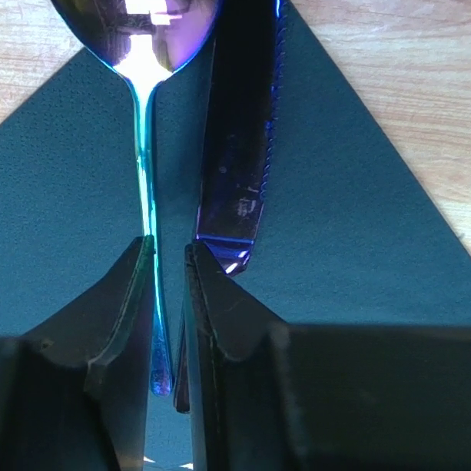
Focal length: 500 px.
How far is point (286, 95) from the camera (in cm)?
13.0
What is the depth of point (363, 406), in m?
0.031
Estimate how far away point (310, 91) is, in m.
0.129
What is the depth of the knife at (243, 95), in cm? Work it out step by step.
Real size ≈ 1.8 cm
Endpoints: (209, 93), (277, 98)
Apparent size = √((277 - 209)² + (98 - 93)²) = 68 px
Distance from the camera = focal length · real size / apparent size = 500 · 1.8 / 68 = 13.2 cm
